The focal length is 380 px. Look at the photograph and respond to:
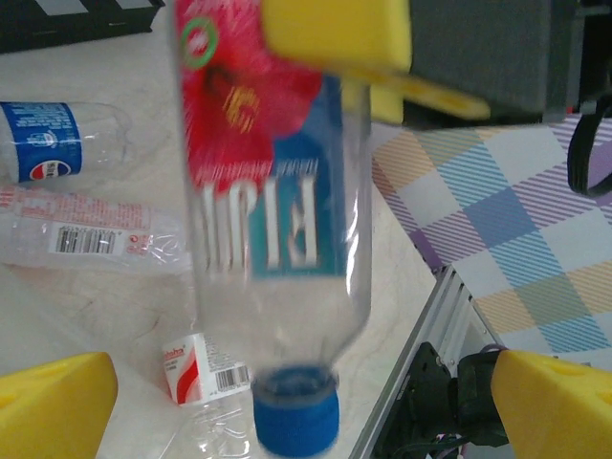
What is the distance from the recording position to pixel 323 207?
101mm

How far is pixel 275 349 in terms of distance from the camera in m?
0.11

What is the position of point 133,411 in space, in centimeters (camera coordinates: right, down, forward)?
(-12.6, 13.7, 28.1)

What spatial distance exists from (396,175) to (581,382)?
0.66 metres

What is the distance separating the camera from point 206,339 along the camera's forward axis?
278 millimetres

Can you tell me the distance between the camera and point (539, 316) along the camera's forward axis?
674 mm

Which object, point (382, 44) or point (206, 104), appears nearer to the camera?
point (382, 44)

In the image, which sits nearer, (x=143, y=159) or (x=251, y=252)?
(x=251, y=252)

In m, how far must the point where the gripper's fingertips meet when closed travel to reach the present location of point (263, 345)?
0.02

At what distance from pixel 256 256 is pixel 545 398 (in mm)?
73

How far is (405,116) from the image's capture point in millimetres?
154

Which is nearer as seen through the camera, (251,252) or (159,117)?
(251,252)

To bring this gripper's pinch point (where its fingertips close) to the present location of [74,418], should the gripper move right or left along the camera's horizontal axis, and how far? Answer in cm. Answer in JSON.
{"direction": "left", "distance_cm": 4.8}

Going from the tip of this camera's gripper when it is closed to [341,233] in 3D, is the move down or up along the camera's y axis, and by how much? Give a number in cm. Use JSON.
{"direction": "up", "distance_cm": 3.4}

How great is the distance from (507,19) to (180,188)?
35.1 centimetres

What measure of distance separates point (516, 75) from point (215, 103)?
2.81 inches

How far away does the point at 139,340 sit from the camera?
304 mm

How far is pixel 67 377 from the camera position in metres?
0.08

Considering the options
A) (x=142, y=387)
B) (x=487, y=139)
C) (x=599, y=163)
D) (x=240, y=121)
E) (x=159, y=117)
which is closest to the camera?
(x=240, y=121)

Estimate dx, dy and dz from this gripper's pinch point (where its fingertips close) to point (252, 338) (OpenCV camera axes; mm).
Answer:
(-15, -3, 18)

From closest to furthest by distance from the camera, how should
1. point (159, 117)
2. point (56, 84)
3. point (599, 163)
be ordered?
point (56, 84), point (159, 117), point (599, 163)

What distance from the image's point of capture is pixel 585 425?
6.4 centimetres

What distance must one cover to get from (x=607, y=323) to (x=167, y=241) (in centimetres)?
71.6

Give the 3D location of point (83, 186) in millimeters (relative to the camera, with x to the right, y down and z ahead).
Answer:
(-188, -38, 322)

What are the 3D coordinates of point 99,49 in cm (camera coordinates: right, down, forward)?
(-20.9, -18.9, 38.8)

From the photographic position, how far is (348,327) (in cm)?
11.1

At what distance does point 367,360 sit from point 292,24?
0.44m
